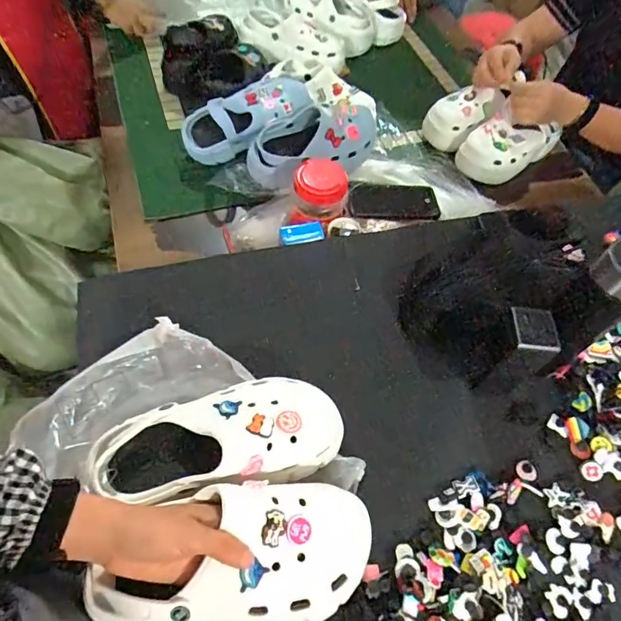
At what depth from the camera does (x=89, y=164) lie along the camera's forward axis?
757mm

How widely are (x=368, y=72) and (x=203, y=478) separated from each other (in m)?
1.034

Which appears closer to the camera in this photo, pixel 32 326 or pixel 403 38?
pixel 32 326

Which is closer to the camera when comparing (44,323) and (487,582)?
(487,582)

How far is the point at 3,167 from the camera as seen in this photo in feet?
2.361

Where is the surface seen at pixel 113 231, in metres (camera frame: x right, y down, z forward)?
(-0.345, -0.138, 0.808)

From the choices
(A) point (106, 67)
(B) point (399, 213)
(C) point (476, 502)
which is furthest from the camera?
(A) point (106, 67)

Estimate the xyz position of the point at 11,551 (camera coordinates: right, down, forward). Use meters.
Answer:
(-0.214, 0.173, 0.330)

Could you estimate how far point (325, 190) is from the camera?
0.712 m

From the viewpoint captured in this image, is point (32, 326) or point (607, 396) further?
point (32, 326)

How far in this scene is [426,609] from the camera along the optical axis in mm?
444

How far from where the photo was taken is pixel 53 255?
80.9 cm

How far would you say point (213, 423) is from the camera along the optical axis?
44.8cm

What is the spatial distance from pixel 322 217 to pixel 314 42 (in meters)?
0.496

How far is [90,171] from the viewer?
2.499 feet

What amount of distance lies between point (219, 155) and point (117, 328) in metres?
0.374

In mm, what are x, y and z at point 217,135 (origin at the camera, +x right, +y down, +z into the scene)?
(-172, -325, 858)

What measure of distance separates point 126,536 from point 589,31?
128.3 centimetres

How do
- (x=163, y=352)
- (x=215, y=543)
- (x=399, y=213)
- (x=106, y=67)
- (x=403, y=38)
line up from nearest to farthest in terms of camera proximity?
1. (x=215, y=543)
2. (x=163, y=352)
3. (x=399, y=213)
4. (x=106, y=67)
5. (x=403, y=38)

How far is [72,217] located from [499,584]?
31.65 inches

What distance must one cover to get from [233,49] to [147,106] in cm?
21.7

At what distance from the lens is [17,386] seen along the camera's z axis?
81.0cm

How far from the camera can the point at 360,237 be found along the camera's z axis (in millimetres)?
734
